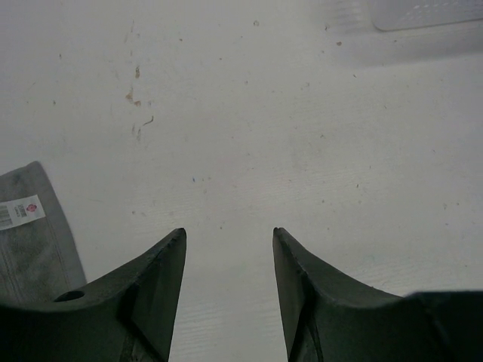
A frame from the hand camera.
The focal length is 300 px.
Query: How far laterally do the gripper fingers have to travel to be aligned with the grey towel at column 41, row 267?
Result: Measured left/right from the fingertips, the grey towel at column 41, row 267 sits 21.2cm to the left.
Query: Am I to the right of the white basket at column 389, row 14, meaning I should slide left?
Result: no
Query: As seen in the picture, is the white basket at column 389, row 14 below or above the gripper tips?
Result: The white basket at column 389, row 14 appears above the gripper tips in the picture.
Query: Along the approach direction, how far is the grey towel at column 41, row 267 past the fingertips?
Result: In the gripper's forward direction, the gap from the tips to the grey towel at column 41, row 267 measures 6.2cm.
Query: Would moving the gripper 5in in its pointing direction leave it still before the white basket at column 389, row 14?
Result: yes
